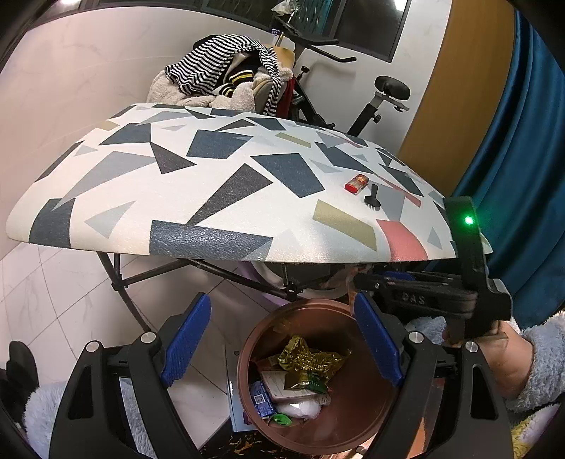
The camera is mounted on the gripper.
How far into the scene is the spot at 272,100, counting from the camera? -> ~80 cm
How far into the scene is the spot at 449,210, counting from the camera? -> ~14 cm
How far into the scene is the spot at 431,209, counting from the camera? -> ~40 cm
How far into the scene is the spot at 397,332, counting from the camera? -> ~8 cm
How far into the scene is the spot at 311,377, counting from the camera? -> ~39 cm
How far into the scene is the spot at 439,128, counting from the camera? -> ~59 cm
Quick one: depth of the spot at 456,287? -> ~14 cm
